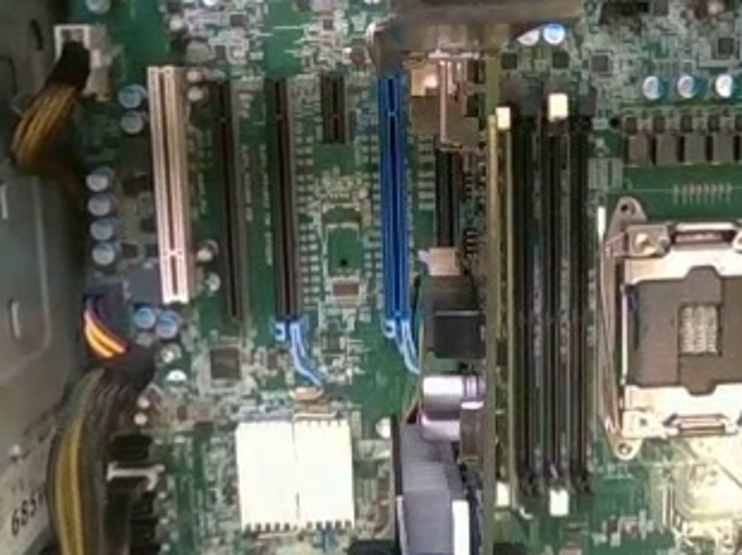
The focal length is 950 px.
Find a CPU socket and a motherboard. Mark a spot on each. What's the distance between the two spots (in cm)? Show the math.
CPU socket: at (702, 343), depth ≈ 35.9 cm
Motherboard: at (676, 113), depth ≈ 34.6 cm
Difference across the image ≈ 8.6 cm
Depth difference = 35.9 - 34.6 = 1.3 cm
Straight-line distance = √(difference across the image² + depth difference²) = √(8.6² + 1.3²) = 8.7 cm
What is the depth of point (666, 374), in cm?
36.2
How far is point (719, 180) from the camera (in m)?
0.351
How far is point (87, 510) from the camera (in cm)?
28.9
